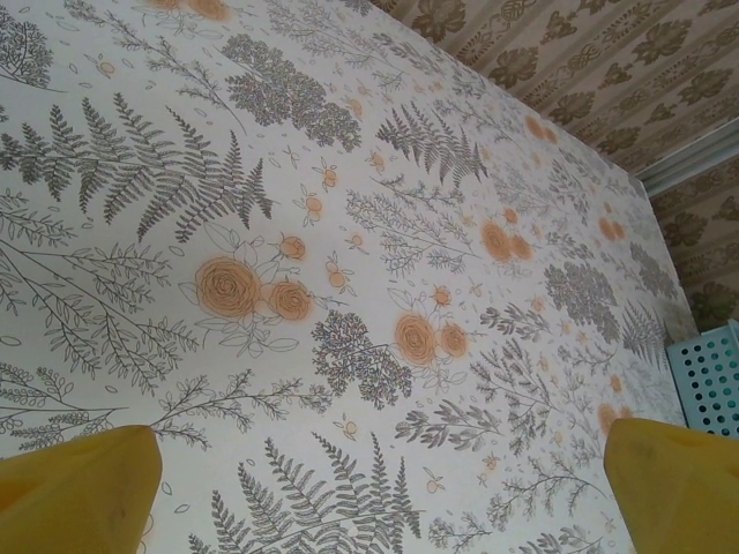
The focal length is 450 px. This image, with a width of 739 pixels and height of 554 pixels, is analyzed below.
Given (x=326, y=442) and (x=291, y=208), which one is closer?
(x=326, y=442)

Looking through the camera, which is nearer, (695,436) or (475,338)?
(695,436)

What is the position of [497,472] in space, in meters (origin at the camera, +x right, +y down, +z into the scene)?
(0.095, 0.149, 0.343)

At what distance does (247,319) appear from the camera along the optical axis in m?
0.272

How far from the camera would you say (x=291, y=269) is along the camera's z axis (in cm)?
30.4

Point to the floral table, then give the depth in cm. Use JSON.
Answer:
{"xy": [348, 174], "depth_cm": 37.3}

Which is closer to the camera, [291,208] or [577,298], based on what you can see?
[291,208]

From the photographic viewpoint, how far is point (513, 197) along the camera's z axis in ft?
1.707

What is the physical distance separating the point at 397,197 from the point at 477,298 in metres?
0.116

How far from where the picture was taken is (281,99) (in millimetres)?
360

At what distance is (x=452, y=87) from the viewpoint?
53.8 centimetres

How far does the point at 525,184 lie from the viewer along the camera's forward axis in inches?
21.78

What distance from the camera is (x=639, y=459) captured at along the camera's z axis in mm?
83

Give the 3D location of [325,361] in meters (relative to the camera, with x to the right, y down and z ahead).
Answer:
(-0.031, 0.055, 0.292)

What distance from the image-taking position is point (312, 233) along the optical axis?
1.070ft

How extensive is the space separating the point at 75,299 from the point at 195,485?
11.0 centimetres

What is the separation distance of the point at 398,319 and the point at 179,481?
0.183 metres

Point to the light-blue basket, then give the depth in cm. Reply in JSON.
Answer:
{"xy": [706, 375], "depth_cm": 55.3}

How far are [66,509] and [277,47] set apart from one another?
39.1 centimetres
